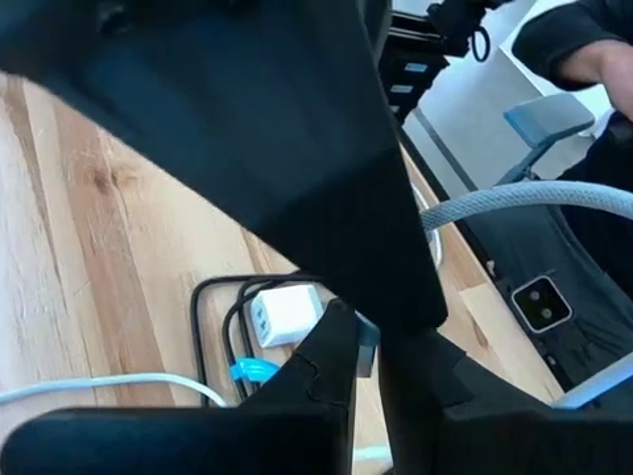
(1) am i right that the spot at pixel (470,119) is further from camera than the spot at pixel (108,173)
(A) Yes (B) No
Solution: (A)
(2) please estimate depth for the spot at pixel (307,174)
(A) 3 cm (B) 2 cm (C) 7 cm (D) 4 cm
Solution: (C)
(3) The spot at pixel (485,257) vs the spot at pixel (452,140): is the first one nearer the camera?
(A) No (B) Yes
Solution: (B)
(4) closest to cam between the spot at pixel (48,199) and the spot at pixel (330,71)?
(A) the spot at pixel (48,199) (B) the spot at pixel (330,71)
Solution: (B)
(5) If I drew a straight line from the spot at pixel (330,71) to the spot at pixel (470,119), how long would it be?
(A) 171 cm (B) 243 cm
Solution: (B)
